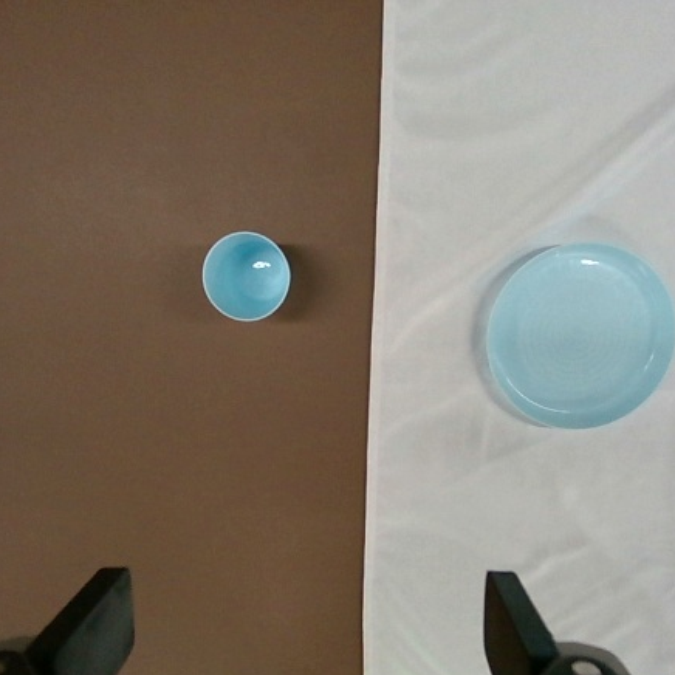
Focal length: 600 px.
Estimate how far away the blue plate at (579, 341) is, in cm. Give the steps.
True span ≈ 18.2 cm
Edge pixels: (581, 245), (581, 428)
Apparent span = 428 − 245 = 183 px
Depth = focal length × true span / apparent span = 600 × 18.2 / 183 = 59.7 cm
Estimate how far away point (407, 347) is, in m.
0.607
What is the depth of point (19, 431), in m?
0.639
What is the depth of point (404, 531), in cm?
64.6
